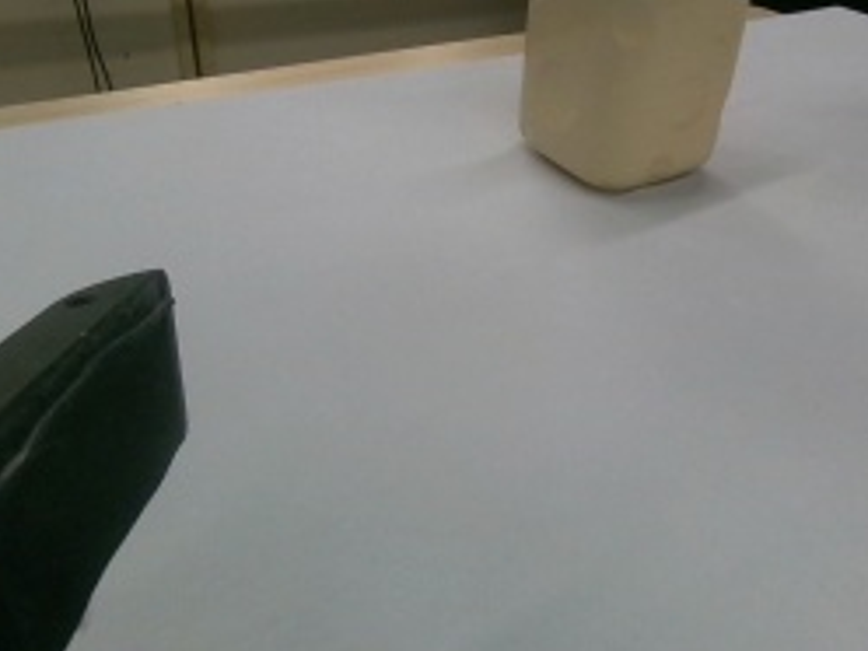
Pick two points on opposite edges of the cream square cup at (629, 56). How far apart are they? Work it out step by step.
Actual size ~ 9.5 cm
Opposite edges: (526, 45), (732, 68)
Size in pixels = sqrt((732 - 526)**2 + (68 - 45)**2) = 207 px
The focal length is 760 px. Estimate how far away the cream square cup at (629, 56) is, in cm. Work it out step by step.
Distance from the camera = focal length * actual size / size in pixels = 760 * 9.5 / 207 = 34.9 cm
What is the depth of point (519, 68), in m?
0.511
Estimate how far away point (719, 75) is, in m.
0.349
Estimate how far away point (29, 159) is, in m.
0.365
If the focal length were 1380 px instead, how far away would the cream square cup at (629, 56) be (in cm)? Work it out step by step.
Distance from the camera = focal length * actual size / size in pixels = 1380 * 9.5 / 207 = 63.3 cm
